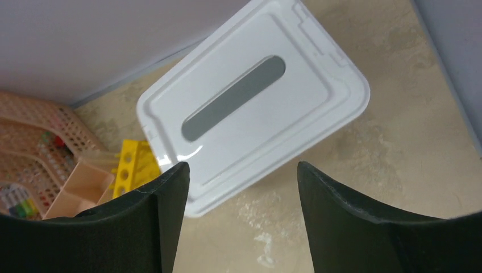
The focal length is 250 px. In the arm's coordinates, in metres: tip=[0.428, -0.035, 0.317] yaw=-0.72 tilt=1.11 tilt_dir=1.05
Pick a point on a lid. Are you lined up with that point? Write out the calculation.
Lid: at (266, 88)
Spot straight below the gripper: (310, 178)
Offset right in the picture ≈ -0.028 m
Offset up in the picture ≈ 0.108 m
Picture right, in the arm's axes = (cos(yaw), sin(yaw)) = (cos(-0.72), sin(-0.72)) = (0.752, -0.659)
Picture up, in the arm's axes = (-sin(yaw), cos(yaw)) = (0.659, 0.752)
Move = offset right × picture right + offset up × picture up = -0.028 × (0.752, -0.659) + 0.108 × (0.659, 0.752) = (0.050, 0.100) m
Target = tip + move = (0.428, -0.035) + (0.050, 0.100) = (0.478, 0.065) m
Length of the move = √(0.050² + 0.100²) = 0.112 m
Lined up (within 0.02 m)? 0.112 ≥ 0.02, so no
